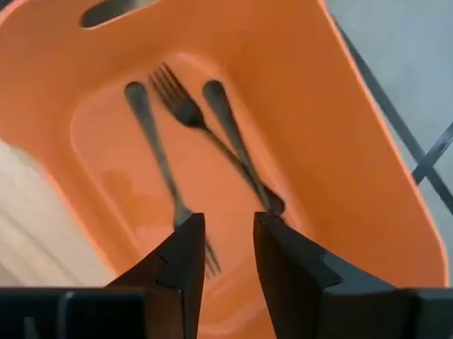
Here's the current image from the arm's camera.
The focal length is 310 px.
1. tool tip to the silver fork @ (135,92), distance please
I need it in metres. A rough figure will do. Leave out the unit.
0.19
